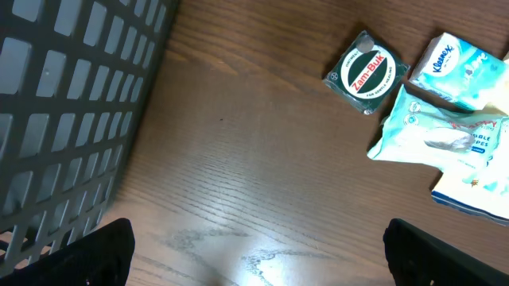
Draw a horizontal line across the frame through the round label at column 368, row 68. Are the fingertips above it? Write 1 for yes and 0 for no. 0.
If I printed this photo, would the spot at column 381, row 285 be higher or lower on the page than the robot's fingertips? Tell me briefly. In the photo, the spot at column 381, row 285 appears lower than the robot's fingertips.
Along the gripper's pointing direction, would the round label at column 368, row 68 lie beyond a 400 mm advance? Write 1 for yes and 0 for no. 0
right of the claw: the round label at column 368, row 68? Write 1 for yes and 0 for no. 1
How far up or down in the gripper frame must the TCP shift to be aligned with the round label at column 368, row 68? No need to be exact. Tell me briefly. 25 mm up in the wrist view.
